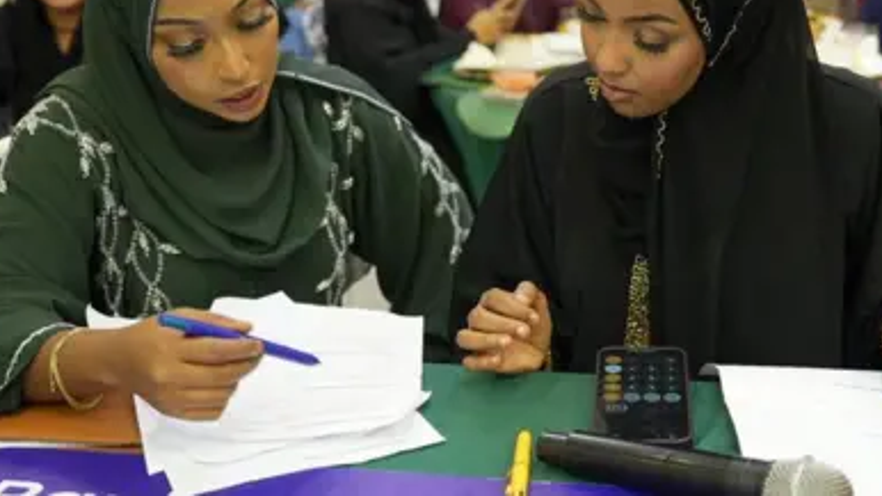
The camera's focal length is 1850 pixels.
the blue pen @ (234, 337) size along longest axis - 0.14 meters.
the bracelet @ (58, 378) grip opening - 0.06 meters.
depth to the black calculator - 1.55 meters.
